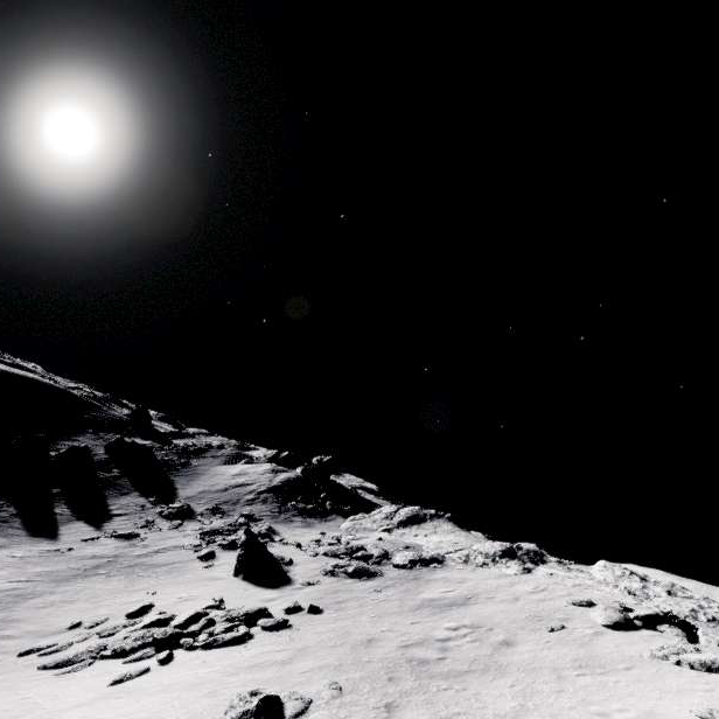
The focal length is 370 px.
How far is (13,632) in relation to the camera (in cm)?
1438

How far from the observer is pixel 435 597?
16683mm

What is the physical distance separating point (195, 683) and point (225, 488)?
3064cm

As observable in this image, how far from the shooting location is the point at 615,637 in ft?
39.7

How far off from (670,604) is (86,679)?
21.6 meters

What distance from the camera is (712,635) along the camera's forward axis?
1161 cm

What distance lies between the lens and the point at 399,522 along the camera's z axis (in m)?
32.2

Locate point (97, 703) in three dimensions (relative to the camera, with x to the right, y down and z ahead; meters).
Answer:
(-6.37, 8.43, 9.04)

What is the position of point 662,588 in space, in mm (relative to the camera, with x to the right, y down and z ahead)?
(13855, 10668, 17244)

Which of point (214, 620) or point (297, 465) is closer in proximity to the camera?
point (214, 620)

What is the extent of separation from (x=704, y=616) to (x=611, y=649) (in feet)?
23.8

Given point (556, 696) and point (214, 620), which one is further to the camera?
point (214, 620)

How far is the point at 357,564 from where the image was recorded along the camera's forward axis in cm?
2071

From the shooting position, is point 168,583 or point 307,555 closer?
point 168,583

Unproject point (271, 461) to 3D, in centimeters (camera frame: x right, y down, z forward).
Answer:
(-1149, 1371, 4843)

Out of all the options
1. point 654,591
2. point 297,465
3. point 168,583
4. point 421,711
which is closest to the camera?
point 421,711

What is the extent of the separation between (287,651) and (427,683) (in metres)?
4.37

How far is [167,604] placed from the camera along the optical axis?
17.0 m

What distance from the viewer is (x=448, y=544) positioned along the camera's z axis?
2569cm

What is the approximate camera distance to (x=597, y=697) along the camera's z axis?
28.4ft

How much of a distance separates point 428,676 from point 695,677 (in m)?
6.66

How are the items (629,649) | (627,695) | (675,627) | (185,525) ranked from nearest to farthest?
(627,695)
(629,649)
(675,627)
(185,525)

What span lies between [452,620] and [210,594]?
11371mm
